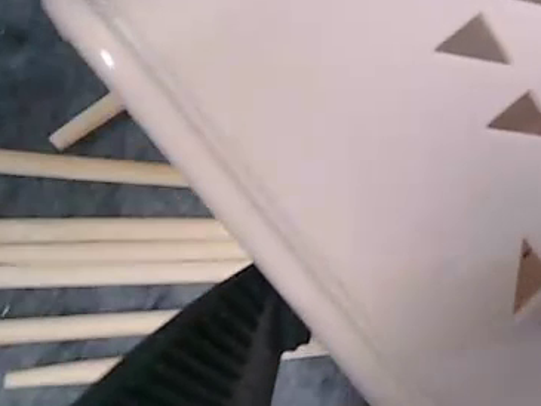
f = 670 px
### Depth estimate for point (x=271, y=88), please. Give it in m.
0.103 meters

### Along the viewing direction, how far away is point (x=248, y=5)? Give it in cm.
10.1 centimeters

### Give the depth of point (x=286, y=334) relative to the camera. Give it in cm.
12.0 centimeters

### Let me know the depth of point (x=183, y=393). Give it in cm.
9.5 centimeters

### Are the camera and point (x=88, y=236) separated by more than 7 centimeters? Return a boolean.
true

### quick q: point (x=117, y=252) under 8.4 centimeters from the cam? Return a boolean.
false

